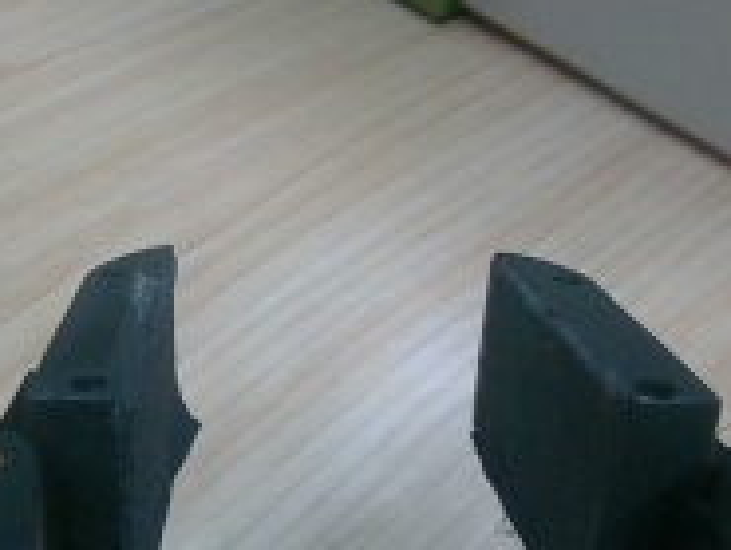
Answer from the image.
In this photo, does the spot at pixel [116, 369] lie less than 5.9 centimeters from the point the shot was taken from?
nope

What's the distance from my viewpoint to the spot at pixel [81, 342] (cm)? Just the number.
8.3

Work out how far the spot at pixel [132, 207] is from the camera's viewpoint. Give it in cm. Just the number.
20.5

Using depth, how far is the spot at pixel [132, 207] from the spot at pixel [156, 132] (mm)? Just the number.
29

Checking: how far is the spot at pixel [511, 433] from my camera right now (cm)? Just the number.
9.7

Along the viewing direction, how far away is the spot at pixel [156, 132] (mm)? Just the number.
225

